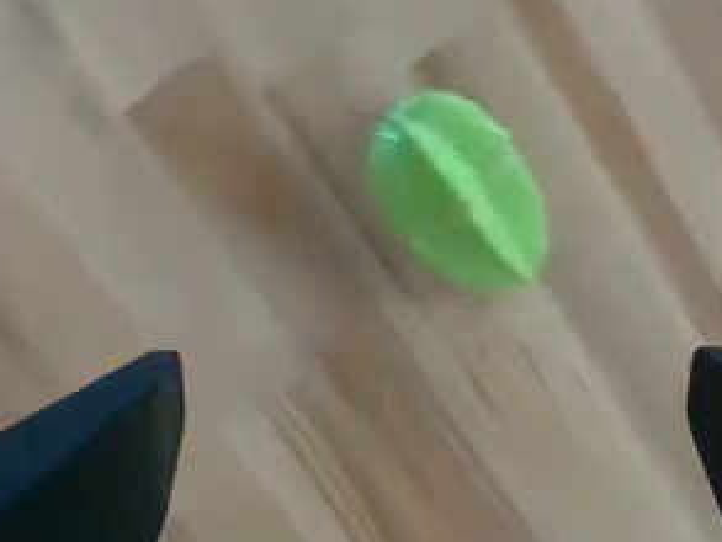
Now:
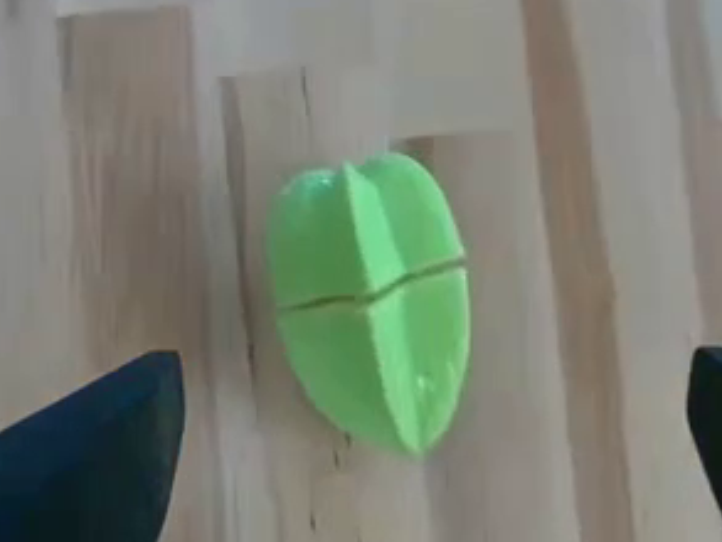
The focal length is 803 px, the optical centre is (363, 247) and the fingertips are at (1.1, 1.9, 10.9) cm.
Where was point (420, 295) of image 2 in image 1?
[495, 182]
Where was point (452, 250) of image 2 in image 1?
[498, 137]
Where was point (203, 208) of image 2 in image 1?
[303, 186]
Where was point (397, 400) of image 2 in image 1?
[512, 256]
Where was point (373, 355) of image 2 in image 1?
[485, 238]
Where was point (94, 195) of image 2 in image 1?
[223, 216]
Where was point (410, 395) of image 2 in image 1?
[517, 248]
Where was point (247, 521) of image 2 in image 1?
[440, 369]
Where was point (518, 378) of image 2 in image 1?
[575, 187]
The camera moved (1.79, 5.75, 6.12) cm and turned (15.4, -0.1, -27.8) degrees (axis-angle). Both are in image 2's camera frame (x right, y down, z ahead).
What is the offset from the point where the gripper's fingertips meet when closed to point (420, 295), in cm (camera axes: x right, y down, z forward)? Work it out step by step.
Match in image 1: (495, 182)
Lens distortion: small
With the camera's turn undone = (495, 182) rotated by (-15.4, 0.1, 27.8) degrees = (463, 463)
Shift in y = 463 − 295 = 168 px
Pixels from centre = 463 − 247 = 216 px
Depth = (focal length × move down − pixels from centre × move ahead) ÷ shift = (803 × 5.75 − 216 × 6.12) ÷ 168 = (4617.25 − 1321.92) ÷ 168 = 3295.33 ÷ 168 = 19.6 cm
Right of the camera = (x − centre x) × depth ÷ focal length = (420 − 363) × 19.6 ÷ 803 = 1.4 cm
Down from the camera = (y − centre y) × depth ÷ focal length = (295 − 247) × 19.6 ÷ 803 = 1.2 cm
From the fingertips = (right, down, depth) − fingertips = (1.4, 1.2, 19.6) − (1.1, 1.9, 10.9) = (0.3, -0.7, 8.7) cm
Would the fingertips close on that exact spot? no
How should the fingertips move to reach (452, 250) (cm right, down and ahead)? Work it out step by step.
Match in image 1: (498, 137)
Lens distortion: small
With the camera's turn undone = (498, 137) rotated by (-15.4, 0.1, 27.8) degrees = (485, 423)
Shift in y = 423 − 250 = 173 px
Pixels from centre = 423 − 247 = 176 px
Depth = (focal length × move down − pixels from centre × move ahead) ÷ shift = (803 × 5.75 − 176 × 6.12) ÷ 173 = (4617.25 − 1077.12) ÷ 173 = 3540.13 ÷ 173 = 20.5 cm
Right of the camera = (x − centre x) × depth ÷ focal length = (452 − 363) × 20.5 ÷ 803 = 2.3 cm
Down from the camera = (y − centre y) × depth ÷ focal length = (250 − 247) × 20.5 ÷ 803 = 0.1 cm
From the fingertips = (right, down, depth) − fingertips = (2.3, 0.1, 20.5) − (1.1, 1.9, 10.9) = (1.2, -1.8, 9.6) cm
Would the fingertips close on that exact spot? no
